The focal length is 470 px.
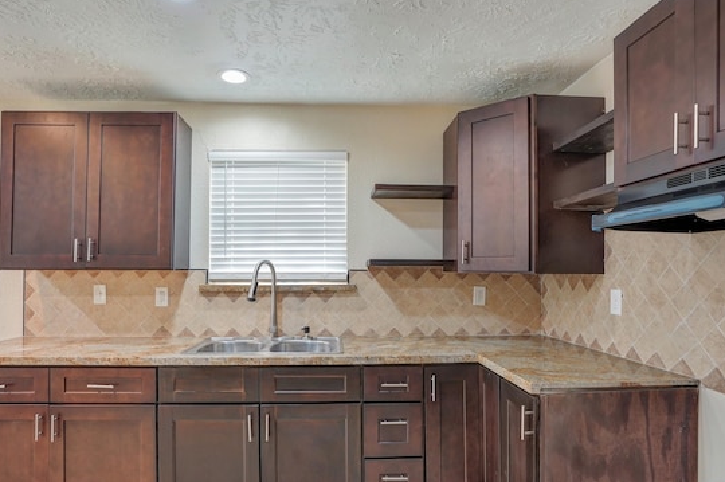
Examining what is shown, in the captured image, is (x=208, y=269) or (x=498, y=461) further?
(x=208, y=269)

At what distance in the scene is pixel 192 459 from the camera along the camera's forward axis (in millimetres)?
2269

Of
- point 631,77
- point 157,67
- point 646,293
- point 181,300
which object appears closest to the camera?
point 631,77

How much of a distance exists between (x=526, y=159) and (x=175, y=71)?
1893 millimetres

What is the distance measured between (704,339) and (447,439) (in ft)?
3.97

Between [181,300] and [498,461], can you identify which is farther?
[181,300]

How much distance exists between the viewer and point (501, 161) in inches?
98.5

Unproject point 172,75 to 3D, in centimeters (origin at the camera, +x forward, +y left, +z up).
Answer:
(258, 103, 89)

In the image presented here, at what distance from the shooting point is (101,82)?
105 inches

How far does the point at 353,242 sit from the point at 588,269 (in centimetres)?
136

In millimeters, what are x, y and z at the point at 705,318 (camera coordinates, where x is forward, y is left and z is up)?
(1749, -1265, -289)

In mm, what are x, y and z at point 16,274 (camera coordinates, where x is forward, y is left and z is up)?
(2879, 2140, -209)

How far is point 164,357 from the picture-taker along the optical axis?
89.7 inches

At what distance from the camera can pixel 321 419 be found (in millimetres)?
2320

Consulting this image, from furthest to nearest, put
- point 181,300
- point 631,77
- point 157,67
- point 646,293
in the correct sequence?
1. point 181,300
2. point 157,67
3. point 646,293
4. point 631,77

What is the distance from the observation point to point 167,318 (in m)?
2.92

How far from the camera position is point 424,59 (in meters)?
2.40

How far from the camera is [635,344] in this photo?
213cm

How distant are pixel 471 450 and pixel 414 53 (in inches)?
78.4

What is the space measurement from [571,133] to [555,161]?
161 mm

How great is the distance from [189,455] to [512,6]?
249 centimetres

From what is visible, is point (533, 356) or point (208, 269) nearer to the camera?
point (533, 356)

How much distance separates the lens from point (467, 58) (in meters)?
2.39
